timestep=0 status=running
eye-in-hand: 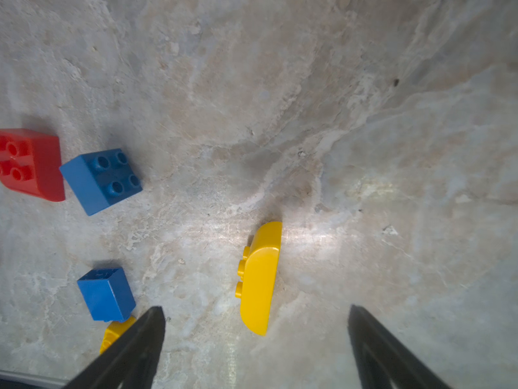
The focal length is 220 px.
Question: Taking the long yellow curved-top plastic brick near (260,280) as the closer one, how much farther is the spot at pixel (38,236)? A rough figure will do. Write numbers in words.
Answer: six centimetres

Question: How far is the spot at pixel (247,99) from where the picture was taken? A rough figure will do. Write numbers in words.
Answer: thirteen centimetres

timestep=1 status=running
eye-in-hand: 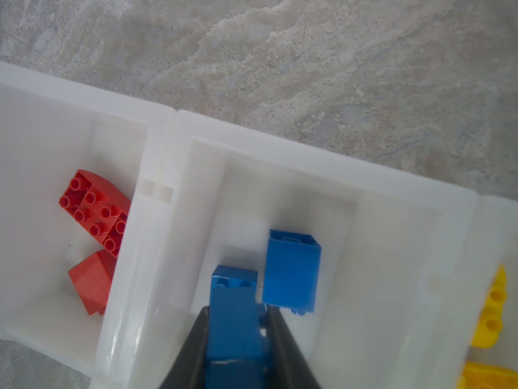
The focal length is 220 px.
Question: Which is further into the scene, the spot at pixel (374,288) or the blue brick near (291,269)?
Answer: the blue brick near (291,269)

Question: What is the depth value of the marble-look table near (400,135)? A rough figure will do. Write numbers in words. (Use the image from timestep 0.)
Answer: thirteen centimetres

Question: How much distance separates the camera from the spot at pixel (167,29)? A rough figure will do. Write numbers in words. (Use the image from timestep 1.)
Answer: seventeen centimetres

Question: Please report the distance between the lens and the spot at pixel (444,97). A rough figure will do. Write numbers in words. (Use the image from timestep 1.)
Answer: sixteen centimetres

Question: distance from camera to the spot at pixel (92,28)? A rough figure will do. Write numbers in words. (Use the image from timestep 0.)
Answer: fourteen centimetres

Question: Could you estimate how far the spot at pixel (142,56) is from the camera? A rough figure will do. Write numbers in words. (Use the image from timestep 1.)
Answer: seventeen centimetres

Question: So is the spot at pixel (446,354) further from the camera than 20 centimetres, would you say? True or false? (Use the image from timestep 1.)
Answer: false

